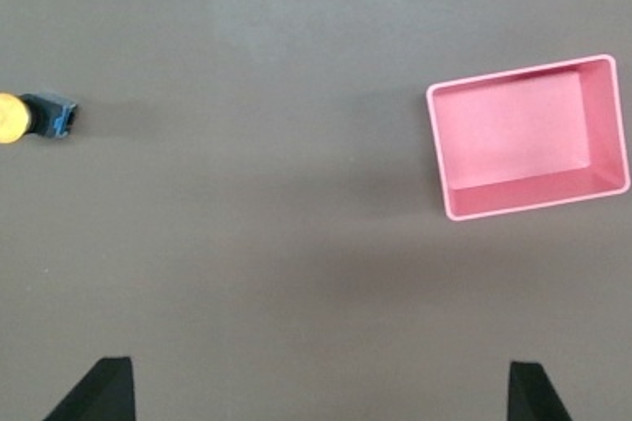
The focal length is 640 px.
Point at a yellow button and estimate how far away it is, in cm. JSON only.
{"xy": [5, 117], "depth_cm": 49.2}
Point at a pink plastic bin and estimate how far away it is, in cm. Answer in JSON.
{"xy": [527, 138], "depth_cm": 55.5}
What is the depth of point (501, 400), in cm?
59.1
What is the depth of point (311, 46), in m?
0.552
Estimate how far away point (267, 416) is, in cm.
60.1
